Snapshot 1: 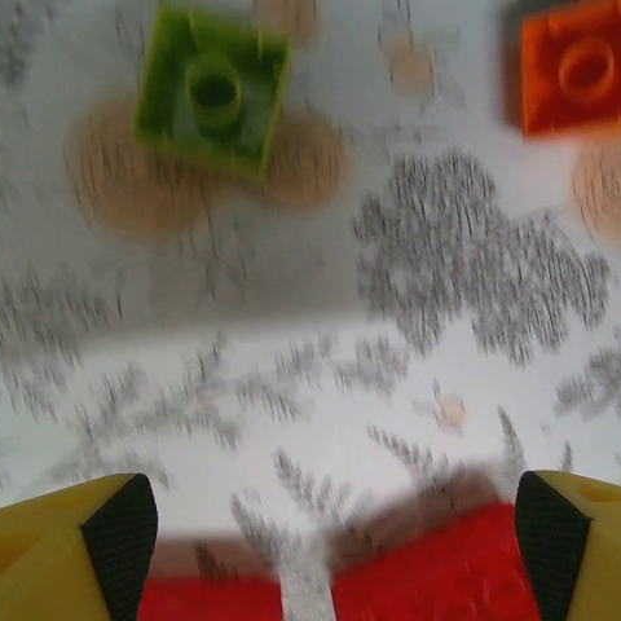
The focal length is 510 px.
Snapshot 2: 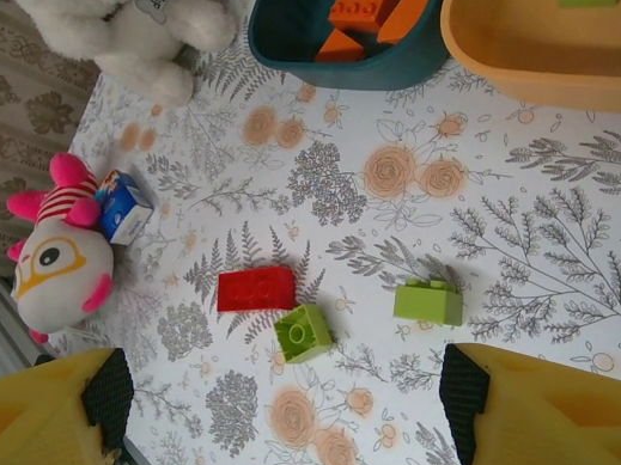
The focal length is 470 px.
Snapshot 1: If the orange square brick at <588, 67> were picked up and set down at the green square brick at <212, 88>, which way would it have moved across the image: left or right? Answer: Left
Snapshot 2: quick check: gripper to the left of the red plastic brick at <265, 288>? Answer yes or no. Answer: No
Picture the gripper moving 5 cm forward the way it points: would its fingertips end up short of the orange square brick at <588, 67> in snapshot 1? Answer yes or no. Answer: Yes
